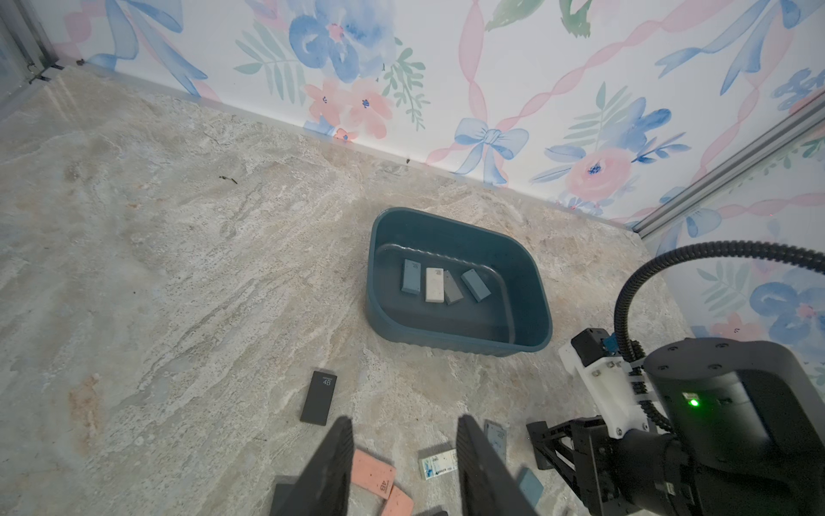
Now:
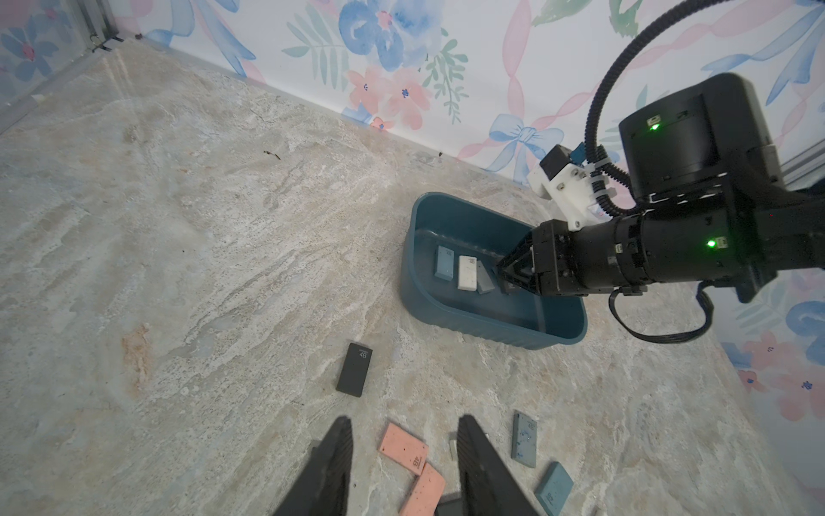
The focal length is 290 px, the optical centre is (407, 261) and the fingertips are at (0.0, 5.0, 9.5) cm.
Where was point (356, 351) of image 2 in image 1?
[320, 380]
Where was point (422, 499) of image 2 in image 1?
out of view
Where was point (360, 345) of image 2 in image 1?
[324, 372]
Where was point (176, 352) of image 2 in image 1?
[129, 401]
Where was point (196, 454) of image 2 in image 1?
[153, 505]
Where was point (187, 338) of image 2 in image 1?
[140, 385]
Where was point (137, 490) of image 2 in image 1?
out of view
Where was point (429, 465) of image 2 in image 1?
[397, 488]
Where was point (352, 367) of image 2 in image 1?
[316, 396]
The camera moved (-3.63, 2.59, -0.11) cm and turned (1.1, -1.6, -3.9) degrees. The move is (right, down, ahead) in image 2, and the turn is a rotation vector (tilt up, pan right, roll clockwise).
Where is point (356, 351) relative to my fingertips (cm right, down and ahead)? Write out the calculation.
In image 1: (320, 380)
Lens distortion: small
With the camera's turn undone = (320, 380) rotated by (-1.1, 1.6, 3.9) degrees = (320, 380)
Shift in x = 320 − 356 = -36 px
Pixels from centre = 320 − 407 = -87 px
Depth = (focal length × move right − pixels from centre × move ahead) / shift = (290 × (-3.63) − (-87) × (-0.11)) / (-36) = (-1052.7 − 9.57) / (-36) = -1062.27 / (-36) = 29.5 cm
Right of the camera ≈ -5.1 cm
Down from the camera ≈ 8.5 cm
From the fingertips = (right, down, depth) − fingertips = (-5.1, 8.5, 29.5) − (0.0, 5.0, 9.5) = (-5.1, 3.5, 20.0) cm
Between the fingers? no
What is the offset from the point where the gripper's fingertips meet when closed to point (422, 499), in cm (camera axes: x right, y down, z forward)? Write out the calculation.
In image 1: out of view, so can't triangulate
Depth ≈ 25.4 cm
Right of the camera ≈ 1.3 cm
Down from the camera ≈ 19.5 cm
From the fingertips = (right, down, depth) − fingertips = (1.3, 19.5, 25.4) − (0.0, 5.0, 9.5) = (1.3, 14.5, 15.9) cm
Between the fingers? no
